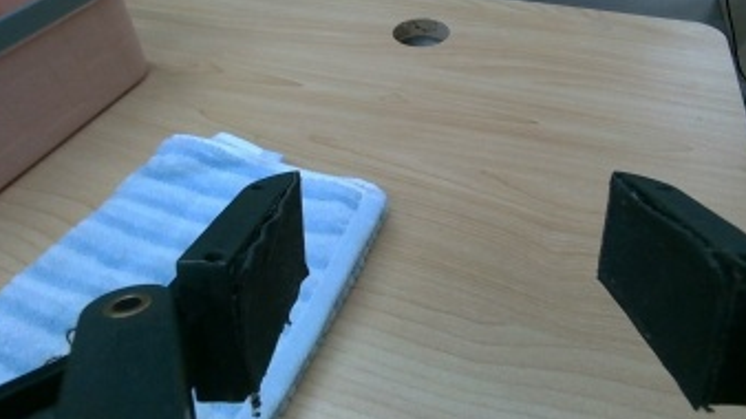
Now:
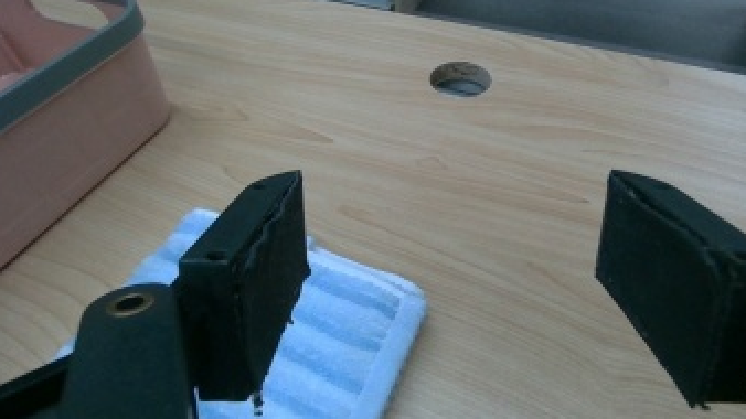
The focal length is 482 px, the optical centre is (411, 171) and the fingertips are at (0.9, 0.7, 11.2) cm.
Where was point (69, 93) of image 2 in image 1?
[51, 34]
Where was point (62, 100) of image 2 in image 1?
[44, 39]
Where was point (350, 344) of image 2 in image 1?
[317, 232]
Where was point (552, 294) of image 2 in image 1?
[503, 193]
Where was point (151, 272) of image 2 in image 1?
[131, 187]
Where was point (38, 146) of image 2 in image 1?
[22, 81]
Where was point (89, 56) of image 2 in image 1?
[69, 0]
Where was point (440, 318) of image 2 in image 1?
[400, 217]
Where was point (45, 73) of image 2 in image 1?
[25, 12]
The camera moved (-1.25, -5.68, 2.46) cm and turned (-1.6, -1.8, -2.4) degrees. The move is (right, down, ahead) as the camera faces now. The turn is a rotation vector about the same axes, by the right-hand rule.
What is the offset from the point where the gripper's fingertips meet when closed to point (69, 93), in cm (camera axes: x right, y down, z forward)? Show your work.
In image 1: (51, 34)
Lens distortion: small
Without the rotation = (51, 34) rotated by (1.6, 1.8, 2.4) degrees = (77, 8)
Shift in y = 8 - 93 = -85 px
Pixels from centre = 8 - 171 = -163 px
Depth = (focal length * move down - pixels from centre * move ahead) / shift = (482 * (-5.68) - (-163) * 2.46) / (-85) = (-2737.76 - (-400.98)) / (-85) = -2336.78 / (-85) = 27.5 cm
Right of the camera ≈ -19.8 cm
Down from the camera ≈ -4.5 cm
From the fingertips = (right, down, depth) - fingertips = (-19.8, -4.5, 27.5) - (0.9, 0.7, 11.2) = (-20.7, -5.2, 16.3) cm
Between the fingers? no
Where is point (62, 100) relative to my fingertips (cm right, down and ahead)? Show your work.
In image 1: (44, 39)
Lens distortion: small
Without the rotation = (44, 39) rotated by (1.6, 1.8, 2.4) degrees = (70, 13)
Shift in y = 13 - 100 = -87 px
Pixels from centre = 13 - 171 = -158 px
Depth = (focal length * move down - pixels from centre * move ahead) / shift = (482 * (-5.68) - (-158) * 2.46) / (-87) = (-2737.76 - (-388.68)) / (-87) = -2349.08 / (-87) = 27.0 cm
Right of the camera ≈ -19.8 cm
Down from the camera ≈ -4.0 cm
From the fingertips = (right, down, depth) - fingertips = (-19.8, -4.0, 27.0) - (0.9, 0.7, 11.2) = (-20.7, -4.7, 15.8) cm
Between the fingers? no
